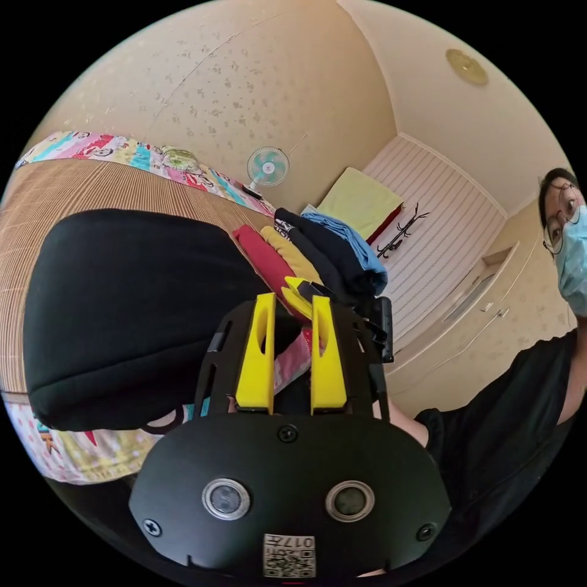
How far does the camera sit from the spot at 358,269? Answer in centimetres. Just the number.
47.3

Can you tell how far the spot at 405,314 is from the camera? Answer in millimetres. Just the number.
1948

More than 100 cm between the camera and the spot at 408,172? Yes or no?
Yes

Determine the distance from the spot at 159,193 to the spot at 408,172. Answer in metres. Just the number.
2.831

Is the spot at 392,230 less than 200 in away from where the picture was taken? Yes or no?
Yes

